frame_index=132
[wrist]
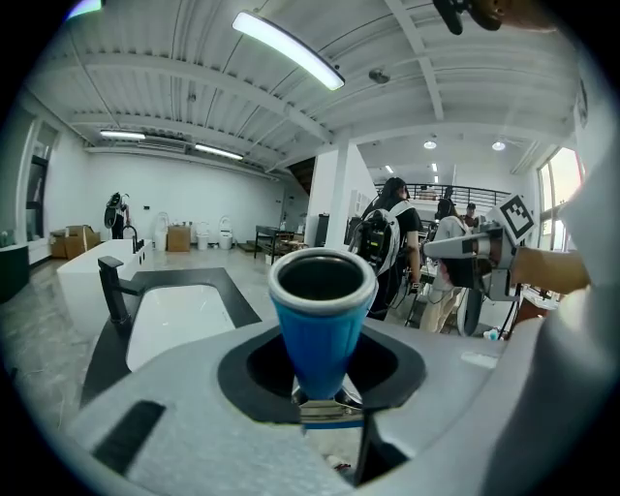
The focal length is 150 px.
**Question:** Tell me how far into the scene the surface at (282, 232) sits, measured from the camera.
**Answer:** 306 cm

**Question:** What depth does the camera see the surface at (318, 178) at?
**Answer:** 320 cm

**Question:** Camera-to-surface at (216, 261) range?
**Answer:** 301 cm

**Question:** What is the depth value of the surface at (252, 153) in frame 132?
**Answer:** 344 cm

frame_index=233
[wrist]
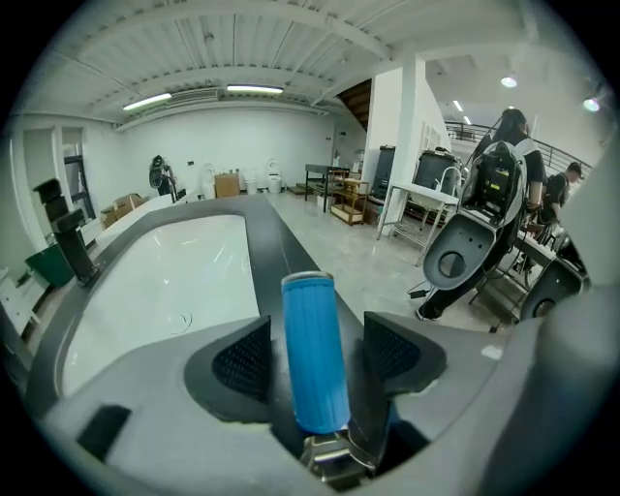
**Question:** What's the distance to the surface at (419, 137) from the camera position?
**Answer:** 146 cm

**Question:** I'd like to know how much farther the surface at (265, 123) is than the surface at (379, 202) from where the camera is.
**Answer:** 99 cm

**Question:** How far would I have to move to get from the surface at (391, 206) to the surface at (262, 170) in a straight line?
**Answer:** 392 cm

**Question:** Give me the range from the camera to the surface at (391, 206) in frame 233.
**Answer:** 187 cm

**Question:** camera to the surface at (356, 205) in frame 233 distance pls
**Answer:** 259 cm

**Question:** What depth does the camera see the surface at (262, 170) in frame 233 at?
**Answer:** 411 cm

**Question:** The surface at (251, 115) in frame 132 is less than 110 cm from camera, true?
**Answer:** no

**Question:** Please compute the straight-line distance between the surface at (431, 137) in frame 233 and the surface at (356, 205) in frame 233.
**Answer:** 283 cm

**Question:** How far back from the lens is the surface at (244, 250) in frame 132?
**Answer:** 424 cm

